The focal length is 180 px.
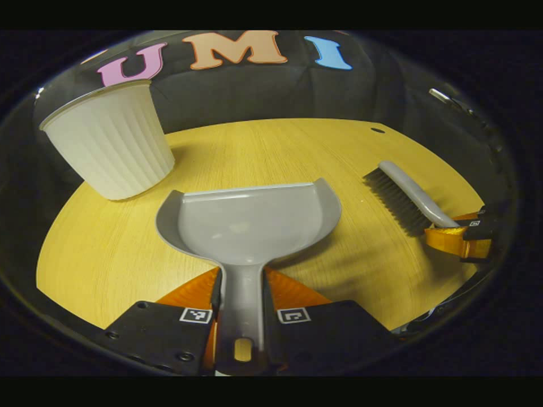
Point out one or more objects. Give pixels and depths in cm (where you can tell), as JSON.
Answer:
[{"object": "gray dustpan", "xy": [250, 223], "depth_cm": 18.5}, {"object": "wooden counter", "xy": [109, 249]}, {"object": "white ribbed garbage bin", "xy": [112, 138]}]

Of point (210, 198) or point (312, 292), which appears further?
point (210, 198)

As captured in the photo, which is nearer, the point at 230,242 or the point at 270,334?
the point at 270,334

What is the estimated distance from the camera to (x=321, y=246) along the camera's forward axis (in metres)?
0.166

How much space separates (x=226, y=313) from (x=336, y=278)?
3.88 inches

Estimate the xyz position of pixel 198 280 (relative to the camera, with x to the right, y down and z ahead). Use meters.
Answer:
(-0.048, 0.060, 0.104)

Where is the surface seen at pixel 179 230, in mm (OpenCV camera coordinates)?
(-99, 34, 173)

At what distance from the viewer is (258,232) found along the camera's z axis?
0.178 metres

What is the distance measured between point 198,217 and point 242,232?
57mm

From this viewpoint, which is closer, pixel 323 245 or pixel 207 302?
pixel 207 302

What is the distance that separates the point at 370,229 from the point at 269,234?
114 mm

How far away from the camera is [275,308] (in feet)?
0.266

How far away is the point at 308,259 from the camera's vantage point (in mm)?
155

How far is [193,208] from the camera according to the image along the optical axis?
19.8cm

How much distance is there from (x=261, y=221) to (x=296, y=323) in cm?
13.2

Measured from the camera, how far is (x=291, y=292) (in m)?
0.097

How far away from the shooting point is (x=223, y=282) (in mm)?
106

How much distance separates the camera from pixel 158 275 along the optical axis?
0.138 metres
